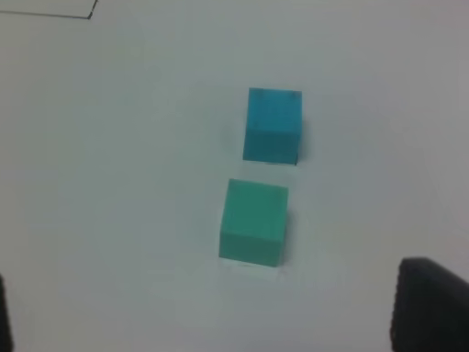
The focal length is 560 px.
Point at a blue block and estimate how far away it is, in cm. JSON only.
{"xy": [273, 117], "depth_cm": 40.8}
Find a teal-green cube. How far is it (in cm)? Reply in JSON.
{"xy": [255, 209], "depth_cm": 36.4}
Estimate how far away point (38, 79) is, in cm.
49.3
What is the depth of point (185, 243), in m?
0.39
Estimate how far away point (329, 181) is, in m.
0.42
